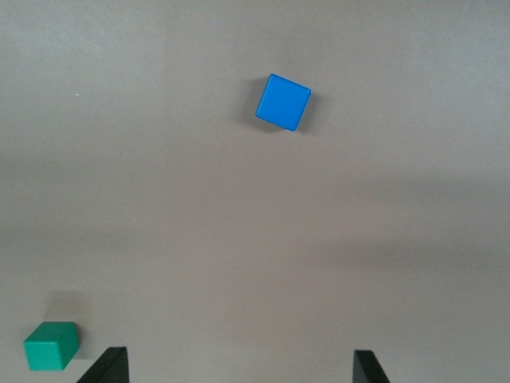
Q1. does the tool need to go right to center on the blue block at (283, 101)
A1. yes

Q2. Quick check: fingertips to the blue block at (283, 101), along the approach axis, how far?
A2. about 288 millimetres

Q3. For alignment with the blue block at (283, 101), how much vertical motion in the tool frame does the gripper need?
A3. 160 millimetres up

